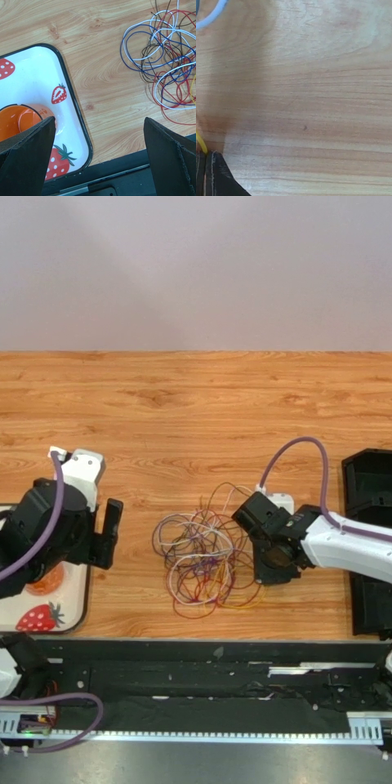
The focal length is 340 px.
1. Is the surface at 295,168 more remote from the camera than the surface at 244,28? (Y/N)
Y
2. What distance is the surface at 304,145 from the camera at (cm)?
14.9
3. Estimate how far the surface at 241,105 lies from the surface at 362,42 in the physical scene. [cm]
4.9
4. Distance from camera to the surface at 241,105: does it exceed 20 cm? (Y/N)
N
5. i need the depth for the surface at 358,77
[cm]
13.7
